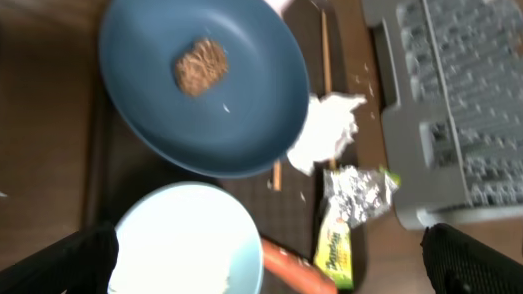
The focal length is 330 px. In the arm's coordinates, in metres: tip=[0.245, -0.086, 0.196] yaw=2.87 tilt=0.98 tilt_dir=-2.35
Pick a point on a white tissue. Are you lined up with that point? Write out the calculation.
White tissue: at (325, 138)
Going straight down, the gripper lands at: (118, 242)
Gap right in the picture ≈ 0.204 m
Gap up in the picture ≈ 0.119 m
Picture right, in the arm's axes = (cos(yaw), sin(yaw)) = (cos(2.87), sin(2.87)) = (-0.963, 0.268)
Picture up, in the arm's axes = (-sin(yaw), cos(yaw)) = (-0.268, -0.963)
Move = gap right · picture right + gap up · picture up = 0.204 · (-0.963, 0.268) + 0.119 · (-0.268, -0.963) = (-0.228, -0.060) m
Goal = tip + move = (0.245, -0.086) + (-0.228, -0.060) = (0.017, -0.146) m
Distance to move = √((-0.228)² + (-0.060)²) = 0.236 m
Lined up (within 0.02 m)? 0.236 ≥ 0.02, so no
